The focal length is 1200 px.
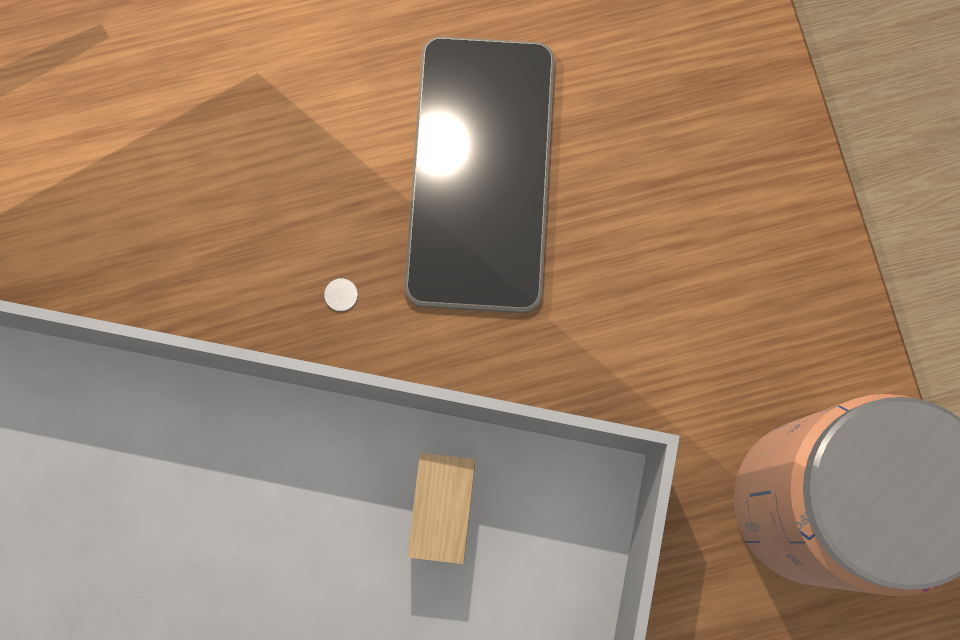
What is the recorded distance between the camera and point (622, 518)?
63.1cm

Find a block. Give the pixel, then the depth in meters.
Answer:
(441, 508), 0.597 meters

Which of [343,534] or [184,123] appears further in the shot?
[184,123]

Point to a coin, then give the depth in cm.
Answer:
(341, 294), 65.3 cm

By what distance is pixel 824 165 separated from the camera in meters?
0.668

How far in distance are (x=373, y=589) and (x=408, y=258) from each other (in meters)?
0.176

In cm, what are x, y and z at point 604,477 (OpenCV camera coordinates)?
(6.6, 8.3, 63.4)

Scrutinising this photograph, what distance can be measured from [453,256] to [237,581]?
0.205 metres

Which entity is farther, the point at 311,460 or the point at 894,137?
the point at 894,137

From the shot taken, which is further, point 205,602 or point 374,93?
point 374,93

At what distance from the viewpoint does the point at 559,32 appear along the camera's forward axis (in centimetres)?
68.2

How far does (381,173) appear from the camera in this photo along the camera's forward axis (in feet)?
2.189

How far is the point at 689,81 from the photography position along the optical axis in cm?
67.7

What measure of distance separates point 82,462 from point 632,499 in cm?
29.1

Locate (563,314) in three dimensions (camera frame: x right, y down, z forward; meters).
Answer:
(0.045, -0.003, 0.653)

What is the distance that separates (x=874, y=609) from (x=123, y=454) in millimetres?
403

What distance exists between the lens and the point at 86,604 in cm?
62.2

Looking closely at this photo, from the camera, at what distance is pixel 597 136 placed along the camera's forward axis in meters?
0.671

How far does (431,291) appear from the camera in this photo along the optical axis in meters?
0.647
